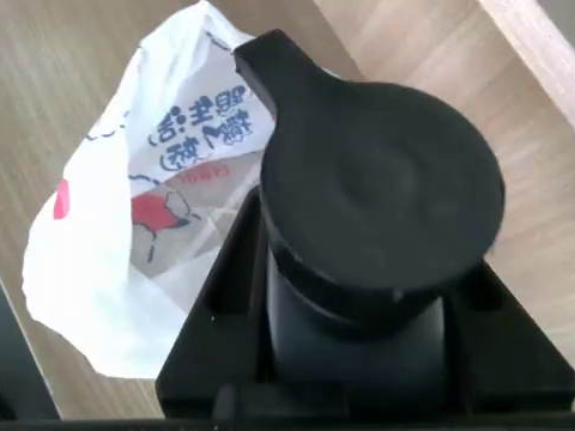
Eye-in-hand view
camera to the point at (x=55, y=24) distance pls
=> 15.9 in
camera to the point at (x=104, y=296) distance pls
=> 9.2 in
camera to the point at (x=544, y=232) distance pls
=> 17.2 in
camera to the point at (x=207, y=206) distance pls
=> 15.1 in
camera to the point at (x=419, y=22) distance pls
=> 18.3 in
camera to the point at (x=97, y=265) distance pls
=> 9.2 in
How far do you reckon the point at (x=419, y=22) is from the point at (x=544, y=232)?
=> 11.6 in
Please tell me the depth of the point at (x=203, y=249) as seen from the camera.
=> 14.5 in
